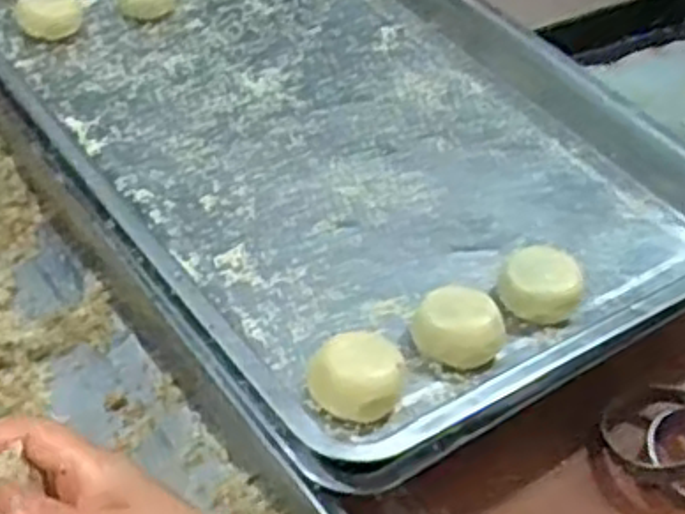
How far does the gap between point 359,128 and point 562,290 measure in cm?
22.6

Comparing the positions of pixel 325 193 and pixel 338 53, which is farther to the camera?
pixel 338 53

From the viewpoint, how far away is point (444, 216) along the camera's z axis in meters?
0.700

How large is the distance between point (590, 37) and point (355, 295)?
0.717 metres

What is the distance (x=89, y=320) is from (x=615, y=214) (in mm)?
376

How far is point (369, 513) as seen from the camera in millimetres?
564

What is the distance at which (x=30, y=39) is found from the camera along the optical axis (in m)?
0.820

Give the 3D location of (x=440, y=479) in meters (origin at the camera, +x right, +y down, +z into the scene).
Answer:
(0.057, 0.129, 0.578)

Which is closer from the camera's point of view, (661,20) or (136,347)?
(136,347)

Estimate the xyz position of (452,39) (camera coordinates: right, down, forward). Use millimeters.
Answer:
(94, -187, 852)

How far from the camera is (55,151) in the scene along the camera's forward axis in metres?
0.672

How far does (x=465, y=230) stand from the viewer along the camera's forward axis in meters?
0.691

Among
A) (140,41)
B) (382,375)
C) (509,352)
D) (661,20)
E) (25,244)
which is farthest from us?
(661,20)

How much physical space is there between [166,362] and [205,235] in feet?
0.318

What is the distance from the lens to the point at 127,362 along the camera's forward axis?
0.621m

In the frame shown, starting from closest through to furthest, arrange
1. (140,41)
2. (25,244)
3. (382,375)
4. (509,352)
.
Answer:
(382,375) → (509,352) → (25,244) → (140,41)

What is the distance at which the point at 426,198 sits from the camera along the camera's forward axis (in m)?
0.711

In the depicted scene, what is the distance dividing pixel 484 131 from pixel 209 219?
9.49 inches

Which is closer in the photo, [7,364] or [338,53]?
[7,364]

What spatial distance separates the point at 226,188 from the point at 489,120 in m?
0.226

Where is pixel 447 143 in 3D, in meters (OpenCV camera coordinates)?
(0.081, -0.087, 0.767)

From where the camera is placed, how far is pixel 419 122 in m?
0.782

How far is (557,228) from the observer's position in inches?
27.56
